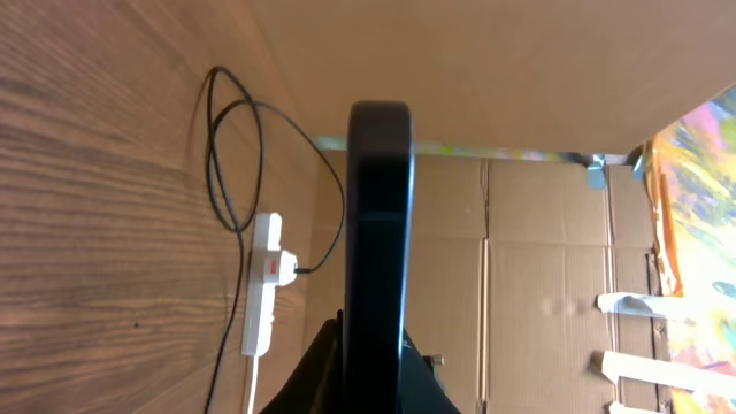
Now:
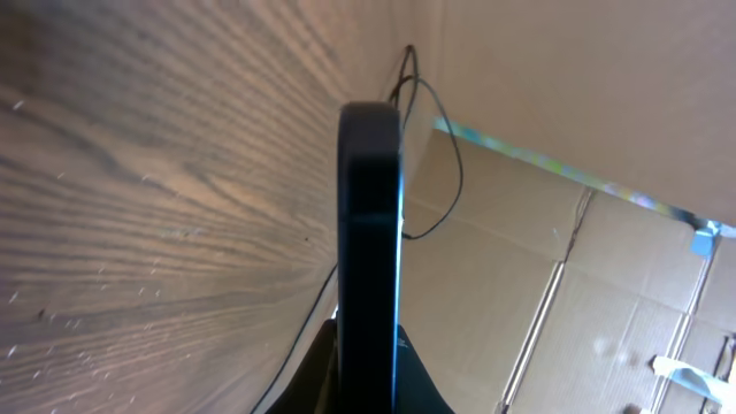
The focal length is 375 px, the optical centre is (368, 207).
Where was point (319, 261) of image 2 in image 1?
[188, 341]
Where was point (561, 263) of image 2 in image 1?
[485, 240]
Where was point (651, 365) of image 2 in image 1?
[596, 305]
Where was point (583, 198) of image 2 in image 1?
[482, 170]
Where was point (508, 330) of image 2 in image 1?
[459, 324]
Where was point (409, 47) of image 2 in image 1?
[215, 70]
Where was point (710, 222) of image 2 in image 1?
[594, 156]
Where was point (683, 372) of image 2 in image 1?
[625, 300]
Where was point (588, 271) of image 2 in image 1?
[511, 239]
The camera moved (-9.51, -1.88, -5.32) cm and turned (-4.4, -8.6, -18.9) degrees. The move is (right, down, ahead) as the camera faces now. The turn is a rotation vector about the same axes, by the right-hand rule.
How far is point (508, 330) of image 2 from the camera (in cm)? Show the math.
In image 1: (459, 324)
Lens distortion: small
Without the rotation = (459, 324) rotated by (4.4, 8.6, 18.9) degrees = (477, 330)
Disparity in x = 477 - 508 = -31 px
Pixels from centre = 477 - 368 = 109 px
Depth = (focal length · move right - pixels from centre · move ahead) / disparity = (375 · (-9.51) - 109 · (-5.32)) / (-31) = (-3566.25 - (-579.88)) / (-31) = -2986.37 / (-31) = 96.3 cm
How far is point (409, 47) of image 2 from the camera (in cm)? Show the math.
In image 1: (215, 70)
Lens distortion: small
Without the rotation = (215, 70) rotated by (4.4, 8.6, 18.9) degrees = (328, 9)
Disparity in x = 328 - 409 = -81 px
Pixels from centre = 328 - 368 = -40 px
Depth = (focal length · move right - pixels from centre · move ahead) / disparity = (375 · (-9.51) - (-40) · (-5.32)) / (-81) = (-3566.25 - 212.8) / (-81) = -3779.05 / (-81) = 46.7 cm
